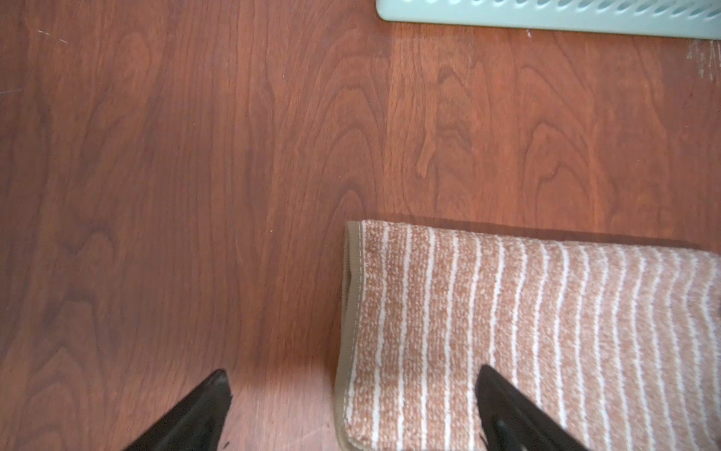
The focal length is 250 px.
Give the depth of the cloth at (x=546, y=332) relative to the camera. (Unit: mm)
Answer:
149 mm
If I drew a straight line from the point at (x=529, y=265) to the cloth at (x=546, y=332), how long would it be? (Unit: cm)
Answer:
3.7 cm
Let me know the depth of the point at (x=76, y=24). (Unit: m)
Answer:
0.148 m
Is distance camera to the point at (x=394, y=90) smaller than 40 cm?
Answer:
yes
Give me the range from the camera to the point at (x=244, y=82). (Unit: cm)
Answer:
15.5 cm
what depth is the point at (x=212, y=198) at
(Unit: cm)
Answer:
14.4 cm
